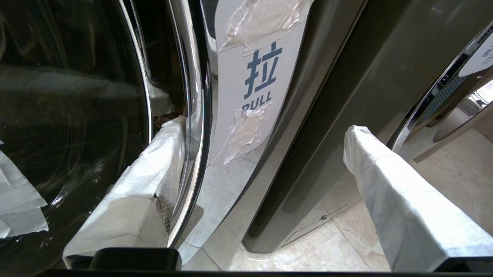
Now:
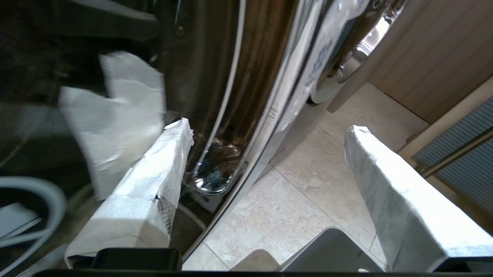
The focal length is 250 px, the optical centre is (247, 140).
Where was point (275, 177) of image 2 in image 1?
[331, 232]
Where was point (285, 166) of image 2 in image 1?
[347, 219]
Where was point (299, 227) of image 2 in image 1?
out of view
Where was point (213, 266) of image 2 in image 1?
out of view
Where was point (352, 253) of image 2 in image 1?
out of view
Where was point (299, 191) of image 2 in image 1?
[358, 255]
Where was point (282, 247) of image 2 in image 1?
out of view
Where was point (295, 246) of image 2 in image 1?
out of view
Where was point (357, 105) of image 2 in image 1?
[454, 156]
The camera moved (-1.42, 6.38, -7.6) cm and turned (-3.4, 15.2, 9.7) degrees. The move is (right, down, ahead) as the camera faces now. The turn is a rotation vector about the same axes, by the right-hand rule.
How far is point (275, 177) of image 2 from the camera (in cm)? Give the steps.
In image 1: (331, 232)
Lens distortion: small
Without the rotation = (331, 232) rotated by (3.4, -15.2, -9.7) degrees = (273, 202)
Disparity in y = 202 − 177 = 25 px
Pixels from centre = 202 − 140 = 62 px
Depth = (focal length × move down − pixels from centre × move ahead) / disparity = (250 × 6.38 − 62 × (-7.6)) / 25 = (1595 − (-471.2)) / 25 = 2066.2 / 25 = 82.6 cm
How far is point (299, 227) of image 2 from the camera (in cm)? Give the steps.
In image 1: out of view, so can't triangulate
Depth by eye ≈ 73.9 cm
